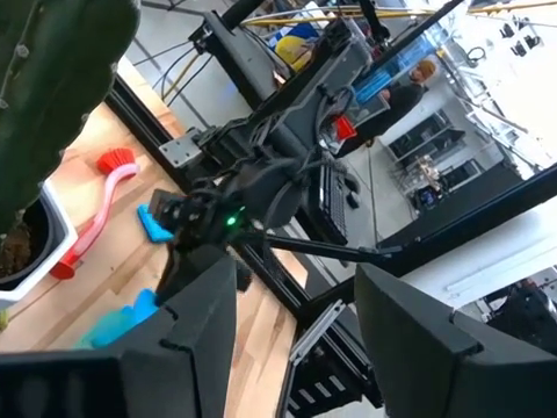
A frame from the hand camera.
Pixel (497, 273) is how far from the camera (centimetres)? about 375.4 centimeters
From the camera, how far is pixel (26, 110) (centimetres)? about 18.7 centimeters
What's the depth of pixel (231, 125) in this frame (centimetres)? about 64.2 centimeters
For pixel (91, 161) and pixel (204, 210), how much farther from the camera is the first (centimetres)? about 14.6 centimeters
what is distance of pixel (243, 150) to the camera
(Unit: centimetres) about 64.5 centimeters
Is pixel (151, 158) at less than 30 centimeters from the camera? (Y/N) N
